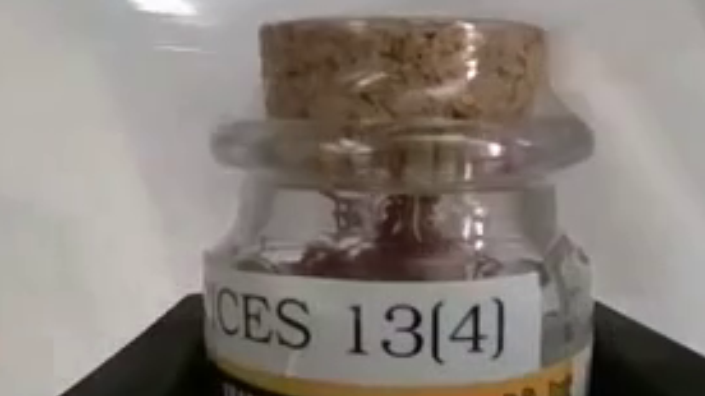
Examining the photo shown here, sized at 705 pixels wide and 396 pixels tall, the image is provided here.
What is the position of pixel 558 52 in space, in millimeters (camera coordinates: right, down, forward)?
(89, -63, 365)

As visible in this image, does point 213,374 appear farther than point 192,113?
No

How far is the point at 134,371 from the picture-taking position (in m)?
0.08

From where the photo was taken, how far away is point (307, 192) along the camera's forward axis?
0.282 feet

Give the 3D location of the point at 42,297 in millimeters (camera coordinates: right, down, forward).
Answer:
(-141, 45, 369)

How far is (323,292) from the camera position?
81 mm

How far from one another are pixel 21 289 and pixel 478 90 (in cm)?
33.3

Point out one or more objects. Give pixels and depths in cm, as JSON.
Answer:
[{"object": "cork-topped saffron jar", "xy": [399, 338], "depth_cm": 8.0}]

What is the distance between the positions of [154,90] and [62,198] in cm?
6.5

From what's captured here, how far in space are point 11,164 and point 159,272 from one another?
0.295ft

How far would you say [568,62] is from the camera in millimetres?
363

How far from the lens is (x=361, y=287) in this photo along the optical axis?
8.0 centimetres

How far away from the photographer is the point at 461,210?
8.3 centimetres

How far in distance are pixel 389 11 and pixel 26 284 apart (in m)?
0.21

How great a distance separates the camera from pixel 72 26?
390 mm

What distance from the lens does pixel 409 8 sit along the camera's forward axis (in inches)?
14.75

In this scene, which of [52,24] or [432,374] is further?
[52,24]
